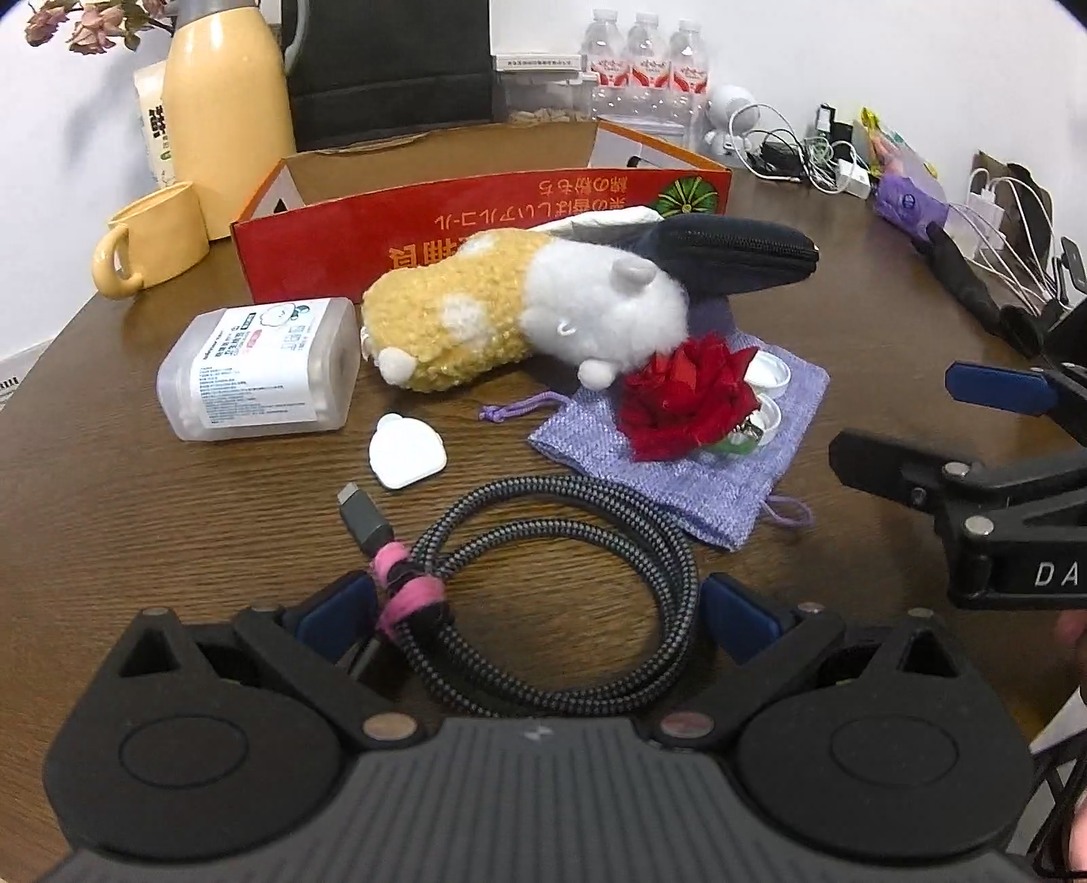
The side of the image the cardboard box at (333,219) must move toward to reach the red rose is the right.
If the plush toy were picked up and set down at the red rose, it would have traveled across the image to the right.
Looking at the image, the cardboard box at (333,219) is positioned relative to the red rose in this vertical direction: up.
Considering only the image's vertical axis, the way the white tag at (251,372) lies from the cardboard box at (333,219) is down.
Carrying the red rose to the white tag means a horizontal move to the left in the frame.
